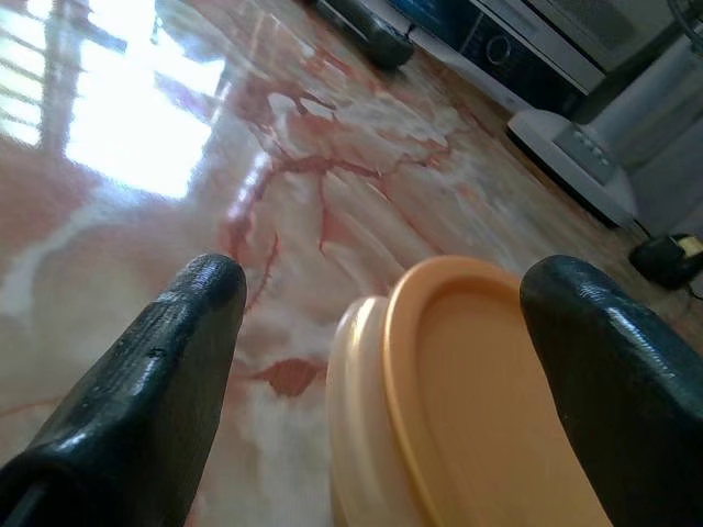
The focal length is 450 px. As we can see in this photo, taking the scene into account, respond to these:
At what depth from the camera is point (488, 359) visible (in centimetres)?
14.1

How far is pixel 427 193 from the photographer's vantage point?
13.32 inches

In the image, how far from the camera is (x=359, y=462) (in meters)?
0.100

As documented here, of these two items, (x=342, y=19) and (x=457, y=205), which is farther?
(x=342, y=19)

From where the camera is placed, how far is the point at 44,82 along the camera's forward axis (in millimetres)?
183

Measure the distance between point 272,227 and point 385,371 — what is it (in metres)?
0.118

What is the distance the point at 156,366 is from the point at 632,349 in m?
0.071

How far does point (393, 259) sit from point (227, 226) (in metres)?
0.098

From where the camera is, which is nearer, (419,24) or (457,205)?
(457,205)

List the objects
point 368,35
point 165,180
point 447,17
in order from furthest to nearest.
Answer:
point 447,17 → point 368,35 → point 165,180

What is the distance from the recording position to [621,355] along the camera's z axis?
0.224ft

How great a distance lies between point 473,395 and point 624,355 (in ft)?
0.211

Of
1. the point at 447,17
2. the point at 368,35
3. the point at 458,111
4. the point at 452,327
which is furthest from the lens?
the point at 447,17

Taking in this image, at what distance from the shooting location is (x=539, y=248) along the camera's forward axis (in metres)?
0.395

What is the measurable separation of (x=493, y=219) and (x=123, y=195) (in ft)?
0.978

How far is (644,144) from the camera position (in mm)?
852

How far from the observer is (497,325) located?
15.4 cm

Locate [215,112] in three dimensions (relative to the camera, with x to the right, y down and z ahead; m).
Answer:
(-0.079, -0.084, 0.247)

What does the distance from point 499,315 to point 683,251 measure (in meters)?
0.530

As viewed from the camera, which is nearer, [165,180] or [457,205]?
[165,180]

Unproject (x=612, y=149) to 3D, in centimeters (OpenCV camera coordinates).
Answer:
(41.6, -18.1, 70.7)

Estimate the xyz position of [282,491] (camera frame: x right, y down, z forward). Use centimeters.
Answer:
(-2.1, 6.7, 12.7)

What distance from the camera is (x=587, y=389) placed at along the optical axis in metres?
0.078
